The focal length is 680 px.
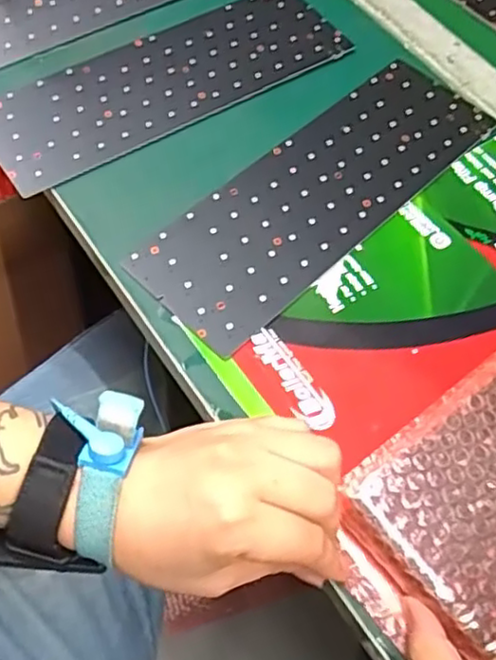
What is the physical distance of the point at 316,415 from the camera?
0.384 metres

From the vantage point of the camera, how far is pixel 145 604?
1.659ft

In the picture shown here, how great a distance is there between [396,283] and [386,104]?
0.159 meters

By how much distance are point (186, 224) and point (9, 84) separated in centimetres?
18.2

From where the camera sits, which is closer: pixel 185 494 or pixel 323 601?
pixel 185 494

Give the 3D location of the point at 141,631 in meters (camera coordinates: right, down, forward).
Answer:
(-0.078, 0.221, 0.492)

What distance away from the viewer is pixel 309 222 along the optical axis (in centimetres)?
44.8

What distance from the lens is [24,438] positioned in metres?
0.320

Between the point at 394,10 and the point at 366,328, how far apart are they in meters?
0.312

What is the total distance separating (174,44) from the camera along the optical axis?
0.522 meters

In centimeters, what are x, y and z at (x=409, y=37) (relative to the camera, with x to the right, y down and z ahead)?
(12.8, -23.4, 55.7)

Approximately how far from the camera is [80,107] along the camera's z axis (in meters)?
0.481

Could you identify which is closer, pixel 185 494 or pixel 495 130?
pixel 185 494

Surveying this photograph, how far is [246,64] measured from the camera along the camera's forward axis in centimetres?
51.8

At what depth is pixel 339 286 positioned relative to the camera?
1.404 feet

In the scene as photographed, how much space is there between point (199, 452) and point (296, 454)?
44mm

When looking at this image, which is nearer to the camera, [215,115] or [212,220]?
[212,220]

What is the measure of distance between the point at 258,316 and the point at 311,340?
35 mm

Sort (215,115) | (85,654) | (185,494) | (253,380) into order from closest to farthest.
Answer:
1. (185,494)
2. (253,380)
3. (85,654)
4. (215,115)

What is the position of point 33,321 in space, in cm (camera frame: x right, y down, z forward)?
(-25.4, -1.0, 79.1)

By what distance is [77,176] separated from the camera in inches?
17.80

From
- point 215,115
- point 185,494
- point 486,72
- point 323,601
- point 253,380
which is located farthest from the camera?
point 323,601

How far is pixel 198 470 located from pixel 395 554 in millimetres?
107
